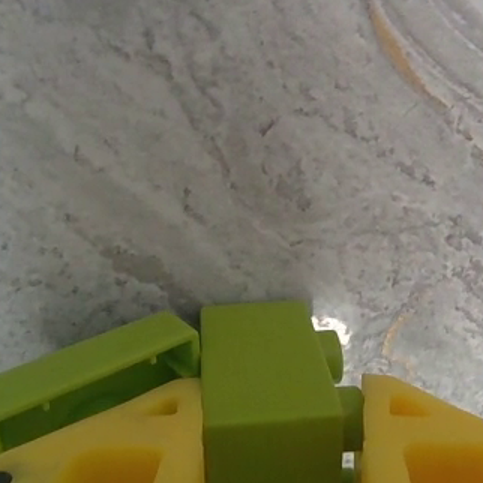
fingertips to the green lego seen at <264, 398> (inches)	0.6
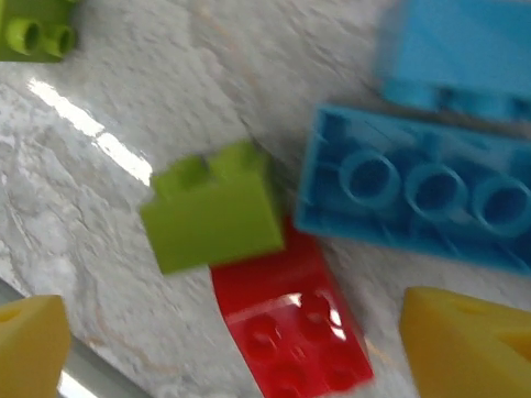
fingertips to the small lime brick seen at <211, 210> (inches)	0.9
